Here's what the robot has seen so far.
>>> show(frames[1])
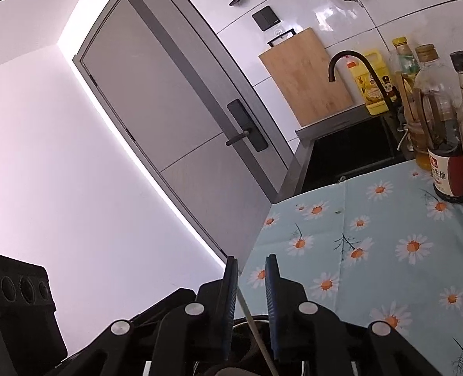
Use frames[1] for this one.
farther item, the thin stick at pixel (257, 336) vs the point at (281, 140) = The point at (281, 140).
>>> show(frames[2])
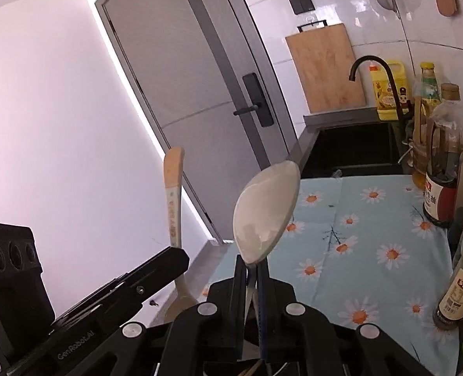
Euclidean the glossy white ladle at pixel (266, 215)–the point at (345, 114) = 1000 millimetres.
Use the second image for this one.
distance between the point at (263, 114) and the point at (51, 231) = 1300 millimetres.
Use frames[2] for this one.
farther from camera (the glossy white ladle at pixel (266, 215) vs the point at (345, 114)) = The point at (345, 114).
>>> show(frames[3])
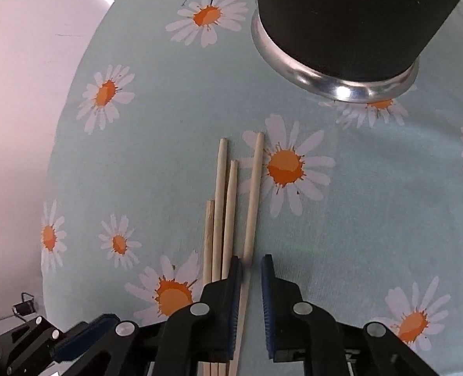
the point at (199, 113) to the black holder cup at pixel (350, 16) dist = 101 millimetres.
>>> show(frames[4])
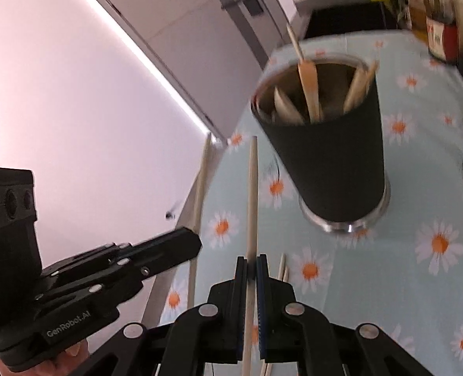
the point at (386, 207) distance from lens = 239 millimetres.
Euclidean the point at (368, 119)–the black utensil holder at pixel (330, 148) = 37 millimetres.
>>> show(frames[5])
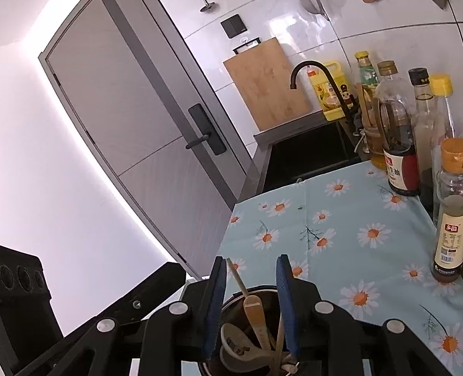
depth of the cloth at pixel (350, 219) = 430 millimetres.
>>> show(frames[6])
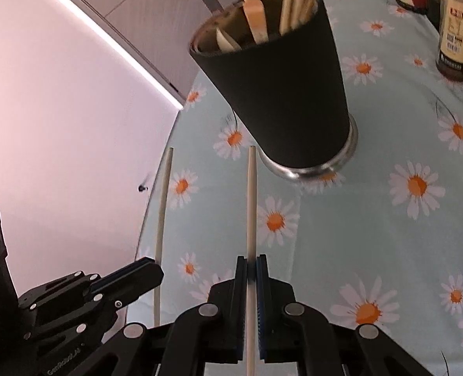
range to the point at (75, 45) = 1032 millimetres.
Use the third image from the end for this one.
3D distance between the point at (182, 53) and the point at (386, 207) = 1469 millimetres.
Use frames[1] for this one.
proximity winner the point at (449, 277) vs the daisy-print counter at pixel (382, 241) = The point at (449, 277).
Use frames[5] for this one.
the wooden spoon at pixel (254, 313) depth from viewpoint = 195 millimetres.
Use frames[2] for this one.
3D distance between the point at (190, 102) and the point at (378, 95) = 986 millimetres.
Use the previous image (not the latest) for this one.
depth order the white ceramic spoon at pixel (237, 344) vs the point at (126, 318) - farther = The white ceramic spoon at pixel (237, 344).
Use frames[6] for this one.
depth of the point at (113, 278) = 144 millimetres.
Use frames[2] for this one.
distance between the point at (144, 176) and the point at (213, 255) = 860 millimetres.
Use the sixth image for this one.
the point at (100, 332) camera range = 101 millimetres.
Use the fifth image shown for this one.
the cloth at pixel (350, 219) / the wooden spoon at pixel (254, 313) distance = 323 millimetres.
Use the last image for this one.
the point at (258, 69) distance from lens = 136 millimetres.
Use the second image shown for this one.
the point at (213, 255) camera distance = 1928 millimetres.
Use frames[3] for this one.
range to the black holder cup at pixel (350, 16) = 69 millimetres.
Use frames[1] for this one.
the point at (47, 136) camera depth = 1131 millimetres.
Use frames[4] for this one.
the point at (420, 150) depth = 248 millimetres.
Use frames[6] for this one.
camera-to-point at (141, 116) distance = 1570 millimetres.
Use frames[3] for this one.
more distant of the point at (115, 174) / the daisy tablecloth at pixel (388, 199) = The point at (115, 174).
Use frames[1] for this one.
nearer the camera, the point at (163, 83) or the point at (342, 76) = The point at (342, 76).
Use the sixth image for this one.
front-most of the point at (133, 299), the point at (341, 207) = The point at (133, 299).
